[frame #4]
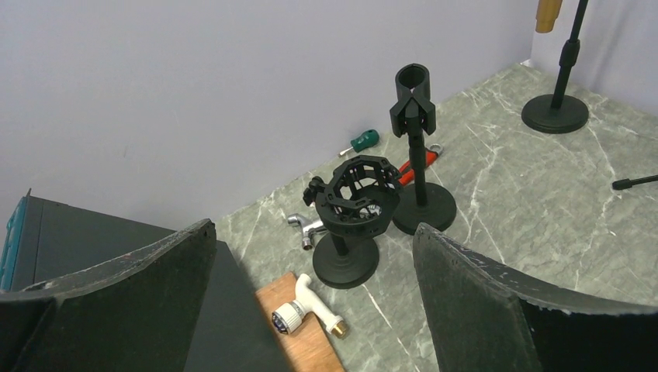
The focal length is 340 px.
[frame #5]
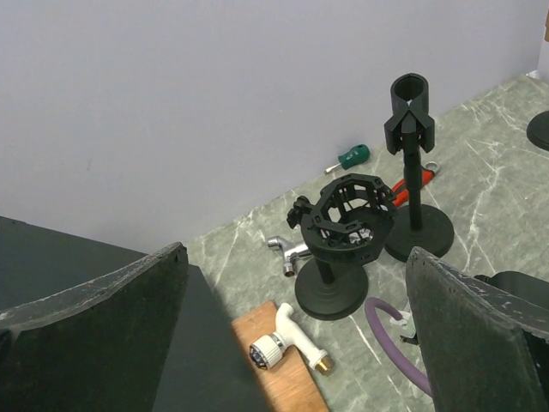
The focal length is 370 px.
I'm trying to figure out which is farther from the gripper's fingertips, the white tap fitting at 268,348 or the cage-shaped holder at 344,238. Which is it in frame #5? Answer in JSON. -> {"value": "white tap fitting"}
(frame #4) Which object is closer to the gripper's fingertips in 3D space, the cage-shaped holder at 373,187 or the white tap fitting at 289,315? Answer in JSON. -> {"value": "cage-shaped holder"}
